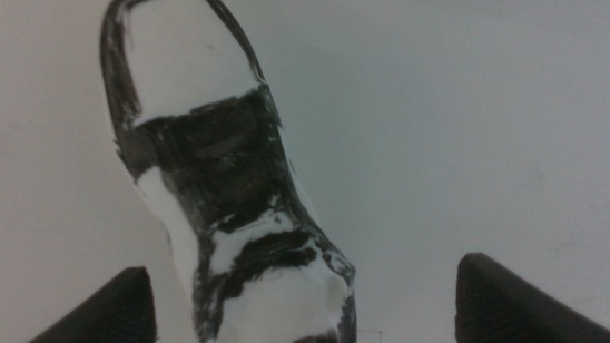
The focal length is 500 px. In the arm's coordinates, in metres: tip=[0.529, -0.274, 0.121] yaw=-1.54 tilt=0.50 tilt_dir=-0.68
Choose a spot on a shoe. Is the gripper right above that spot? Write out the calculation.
Shoe: pixel (218, 189)
Going straight down, the gripper lands at: (299, 280)
Gap right in the image: about -0.017 m
Gap up in the image: about 0.024 m
Image right, in the arm's axes = (cos(yaw), sin(yaw)) = (cos(-1.54), sin(-1.54)) = (0.031, -1.000)
Image up, in the arm's axes = (-sin(yaw), cos(yaw)) = (1.000, 0.031)
Move = gap right * image right + gap up * image up = -0.017 * (0.031, -1.000) + 0.024 * (1.000, 0.031) = (0.023, 0.018) m
Target = tip + move = (0.529, -0.274) + (0.023, 0.018) = (0.552, -0.256) m
Length of the move = sqrt(0.023^2 + 0.018^2) = 0.029 m
Lined up (within 0.02 m)? 0.029 >= 0.02, so no
